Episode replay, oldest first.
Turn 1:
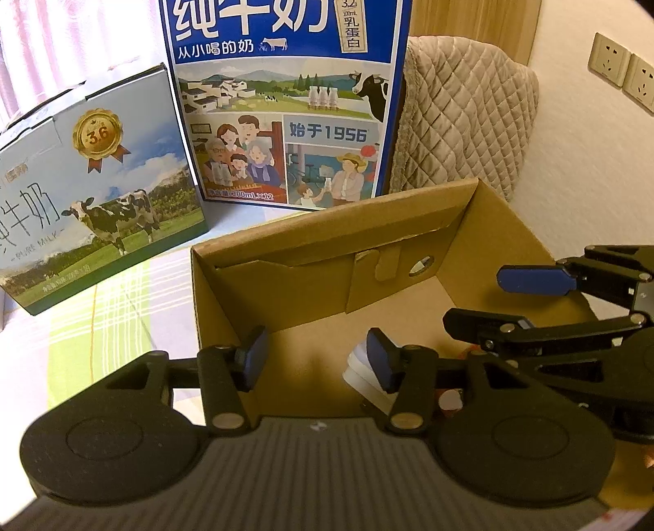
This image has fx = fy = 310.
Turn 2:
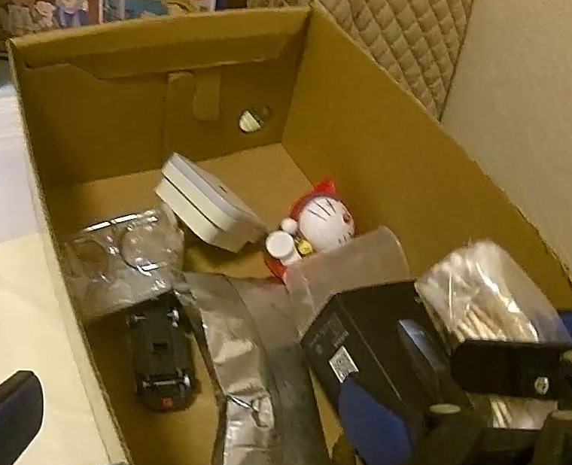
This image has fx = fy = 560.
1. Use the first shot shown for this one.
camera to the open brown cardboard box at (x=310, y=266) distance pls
About 20.5 centimeters.
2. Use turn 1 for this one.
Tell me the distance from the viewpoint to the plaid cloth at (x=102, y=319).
About 26.4 centimeters.
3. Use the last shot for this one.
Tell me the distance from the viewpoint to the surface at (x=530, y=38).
About 72.8 centimeters.
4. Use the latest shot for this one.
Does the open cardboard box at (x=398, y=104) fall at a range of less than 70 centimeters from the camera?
Yes.
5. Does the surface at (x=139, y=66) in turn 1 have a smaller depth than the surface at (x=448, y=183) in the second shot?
Yes.
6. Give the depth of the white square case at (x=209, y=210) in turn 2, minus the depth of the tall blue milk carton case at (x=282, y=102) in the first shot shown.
7.2 centimeters.
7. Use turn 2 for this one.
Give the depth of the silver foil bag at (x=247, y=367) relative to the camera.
About 26.4 centimeters.
